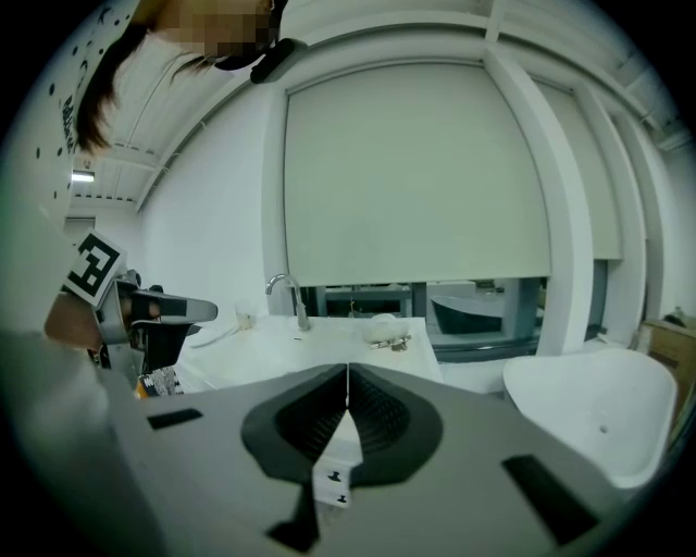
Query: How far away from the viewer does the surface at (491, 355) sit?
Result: I'd estimate 771 mm.
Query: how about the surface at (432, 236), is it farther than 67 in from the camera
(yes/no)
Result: No
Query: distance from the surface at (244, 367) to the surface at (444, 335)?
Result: Approximately 1353 mm.
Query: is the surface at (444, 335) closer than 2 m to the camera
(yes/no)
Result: Yes
